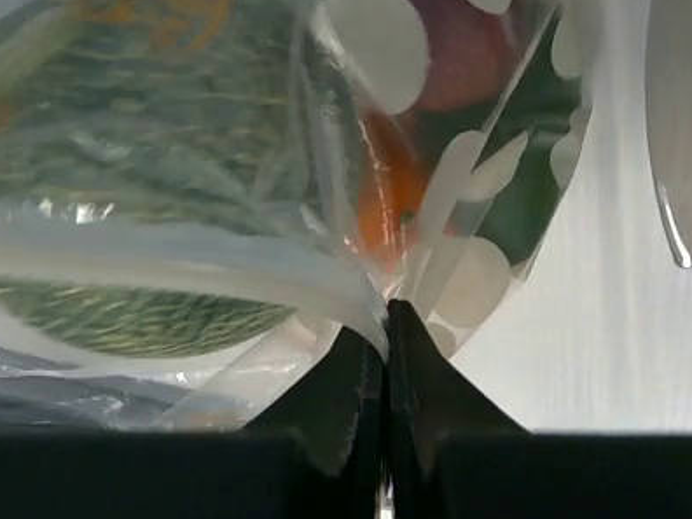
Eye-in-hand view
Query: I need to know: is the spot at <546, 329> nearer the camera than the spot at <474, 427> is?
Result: No.
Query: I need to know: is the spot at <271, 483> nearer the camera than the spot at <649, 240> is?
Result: Yes.
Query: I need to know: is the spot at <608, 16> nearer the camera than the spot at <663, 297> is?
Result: Yes.
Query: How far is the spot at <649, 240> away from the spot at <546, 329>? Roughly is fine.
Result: distance from the spot at <649, 240> to the spot at <546, 329> is roughly 3 inches
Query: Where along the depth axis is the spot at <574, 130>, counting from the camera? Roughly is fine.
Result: The spot at <574, 130> has a depth from the camera of 10 inches.
